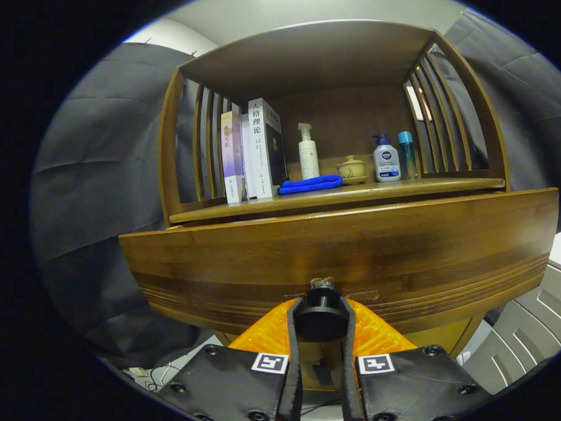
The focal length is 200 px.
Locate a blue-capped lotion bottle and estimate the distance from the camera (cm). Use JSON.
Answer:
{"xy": [386, 159], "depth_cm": 42.9}

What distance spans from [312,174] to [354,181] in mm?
102

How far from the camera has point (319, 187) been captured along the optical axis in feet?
1.371

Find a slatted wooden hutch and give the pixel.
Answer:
(309, 58)

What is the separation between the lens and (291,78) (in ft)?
1.512

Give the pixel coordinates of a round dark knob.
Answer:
(321, 318)

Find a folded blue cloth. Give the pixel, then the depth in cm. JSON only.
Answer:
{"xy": [311, 184], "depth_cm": 42.8}

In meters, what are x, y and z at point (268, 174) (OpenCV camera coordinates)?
(-0.028, -0.088, 0.429)

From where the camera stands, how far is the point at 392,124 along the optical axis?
484 millimetres

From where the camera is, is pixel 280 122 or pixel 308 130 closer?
pixel 308 130

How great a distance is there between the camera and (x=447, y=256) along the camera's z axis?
12.5 cm

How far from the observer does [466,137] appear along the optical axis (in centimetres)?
22.9

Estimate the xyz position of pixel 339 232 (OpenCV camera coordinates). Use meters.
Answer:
(0.045, 0.019, 0.149)

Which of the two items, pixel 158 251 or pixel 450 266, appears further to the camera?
pixel 158 251

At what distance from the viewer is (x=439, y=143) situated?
0.332 m

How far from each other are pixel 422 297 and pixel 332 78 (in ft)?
2.060

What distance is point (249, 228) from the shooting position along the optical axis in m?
0.168

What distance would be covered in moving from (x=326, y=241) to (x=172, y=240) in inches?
6.37

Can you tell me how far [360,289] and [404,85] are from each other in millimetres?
656

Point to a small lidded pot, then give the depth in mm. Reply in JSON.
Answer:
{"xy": [350, 169], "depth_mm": 460}

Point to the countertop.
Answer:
(434, 187)

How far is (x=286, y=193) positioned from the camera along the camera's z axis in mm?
432

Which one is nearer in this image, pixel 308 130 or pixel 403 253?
pixel 403 253
